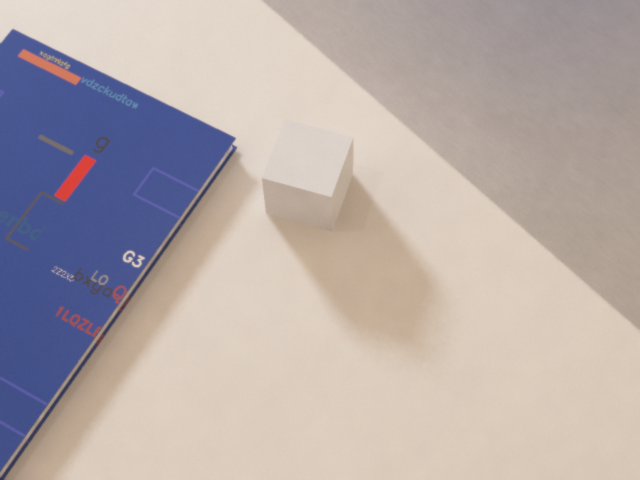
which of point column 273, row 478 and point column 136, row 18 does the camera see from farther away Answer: point column 136, row 18
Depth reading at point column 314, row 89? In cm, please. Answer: 64.8
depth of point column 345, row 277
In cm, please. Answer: 60.0
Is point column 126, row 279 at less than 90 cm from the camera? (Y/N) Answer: Y
